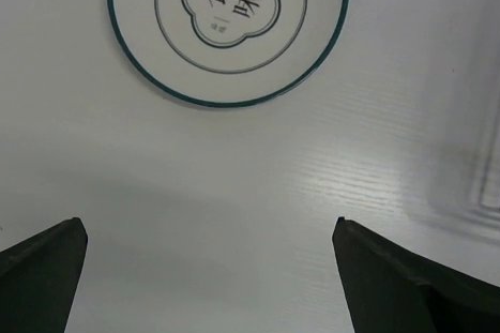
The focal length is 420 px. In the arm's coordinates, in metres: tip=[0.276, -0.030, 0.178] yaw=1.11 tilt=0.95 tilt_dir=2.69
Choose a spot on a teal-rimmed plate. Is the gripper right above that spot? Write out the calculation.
Teal-rimmed plate: pixel (228, 11)
Where the gripper would land: (219, 219)
Offset right in the image ≈ 0.007 m
Offset up in the image ≈ 0.159 m
Image right, in the arm's axes = (cos(yaw), sin(yaw)) = (cos(1.11), sin(1.11)) = (0.445, 0.896)
Image up, in the arm's axes = (-sin(yaw), cos(yaw)) = (-0.896, 0.445)
Move = offset right × image right + offset up × image up = 0.007 × (0.445, 0.896) + 0.159 × (-0.896, 0.445) = (-0.139, 0.077) m
Goal = tip + move = (0.276, -0.030) + (-0.139, 0.077) = (0.137, 0.047) m
Distance to move = √((-0.139)² + 0.077²) = 0.159 m
Lined up (within 0.02 m)? 0.159 ≥ 0.02, so no
